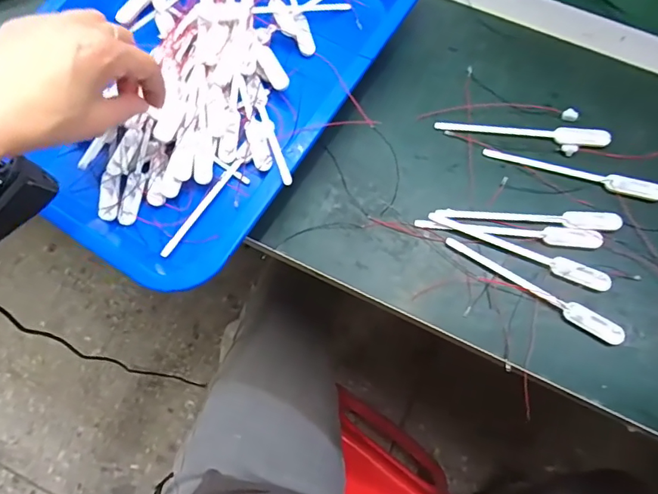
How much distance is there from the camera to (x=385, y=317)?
1059 mm

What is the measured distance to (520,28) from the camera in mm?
442

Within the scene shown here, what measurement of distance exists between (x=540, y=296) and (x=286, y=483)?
1.050 ft

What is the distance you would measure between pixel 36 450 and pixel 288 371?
77.1cm

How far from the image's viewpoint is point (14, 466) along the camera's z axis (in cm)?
100.1

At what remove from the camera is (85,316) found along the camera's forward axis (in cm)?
110.0

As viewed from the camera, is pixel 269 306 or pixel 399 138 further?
pixel 269 306

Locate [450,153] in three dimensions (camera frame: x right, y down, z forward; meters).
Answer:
(0.104, -0.080, 0.410)

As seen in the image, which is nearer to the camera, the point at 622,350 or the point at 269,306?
the point at 622,350

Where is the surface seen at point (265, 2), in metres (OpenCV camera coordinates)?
(-0.057, -0.220, 0.431)

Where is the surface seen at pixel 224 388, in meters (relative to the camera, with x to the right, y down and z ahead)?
(-0.127, 0.172, 0.583)

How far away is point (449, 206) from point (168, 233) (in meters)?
0.23

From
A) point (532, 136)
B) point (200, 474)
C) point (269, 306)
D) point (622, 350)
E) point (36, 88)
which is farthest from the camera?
point (269, 306)

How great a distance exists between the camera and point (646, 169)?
39.6 cm

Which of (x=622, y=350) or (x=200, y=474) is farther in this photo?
(x=200, y=474)

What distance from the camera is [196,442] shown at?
55.4cm

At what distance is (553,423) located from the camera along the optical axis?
0.93 meters

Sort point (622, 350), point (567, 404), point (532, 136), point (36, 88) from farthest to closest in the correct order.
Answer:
point (567, 404), point (532, 136), point (622, 350), point (36, 88)

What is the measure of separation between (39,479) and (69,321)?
12.97 inches

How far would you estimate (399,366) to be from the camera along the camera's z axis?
104.9cm

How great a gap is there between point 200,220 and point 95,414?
0.85 meters

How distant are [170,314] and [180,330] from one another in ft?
0.15

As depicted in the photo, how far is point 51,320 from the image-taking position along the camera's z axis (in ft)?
3.61
